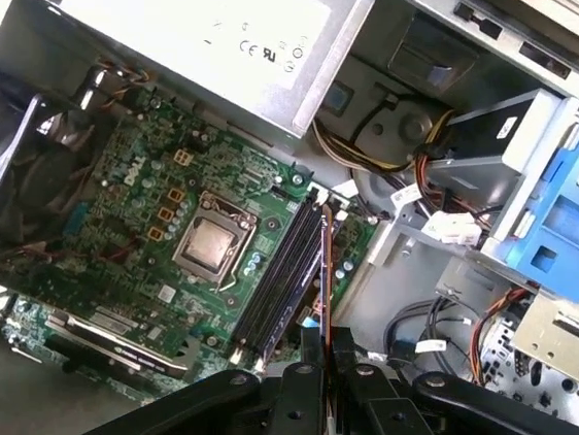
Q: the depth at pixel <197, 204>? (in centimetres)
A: 34 cm, roughly.
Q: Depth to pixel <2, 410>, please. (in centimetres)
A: That's 29 cm.
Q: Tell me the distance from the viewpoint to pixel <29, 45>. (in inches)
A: It's about 8 in away.
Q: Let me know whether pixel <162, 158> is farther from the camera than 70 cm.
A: No
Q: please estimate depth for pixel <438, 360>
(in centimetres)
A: Roughly 34 cm from the viewpoint.
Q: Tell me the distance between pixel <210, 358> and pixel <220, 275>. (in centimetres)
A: roughly 8 cm
